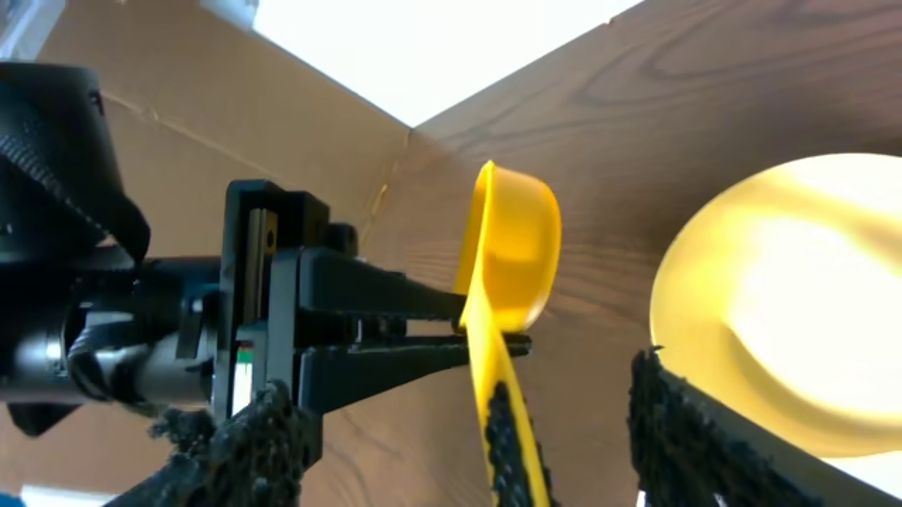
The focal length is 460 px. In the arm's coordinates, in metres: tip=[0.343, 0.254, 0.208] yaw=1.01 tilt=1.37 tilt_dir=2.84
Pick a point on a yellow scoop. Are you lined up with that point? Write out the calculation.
Yellow scoop: pixel (512, 238)
Going straight down, the gripper lands: below the image
Gap right in the image ≈ 0.007 m
Gap up in the image ≈ 0.064 m
Image right, in the arm's axes = (cos(yaw), sin(yaw)) = (cos(1.01), sin(1.01)) = (0.532, 0.847)
Image up, in the arm's axes = (-sin(yaw), cos(yaw)) = (-0.847, 0.532)
Move = gap right × image right + gap up × image up = 0.007 × (0.532, 0.847) + 0.064 × (-0.847, 0.532) = (-0.050, 0.040) m
Target = tip + move = (0.343, 0.254) + (-0.050, 0.040) = (0.293, 0.294) m
Length of the move = √((-0.050)² + 0.040²) = 0.064 m
Lined up (within 0.02 m)? 0.064 ≥ 0.02, so no
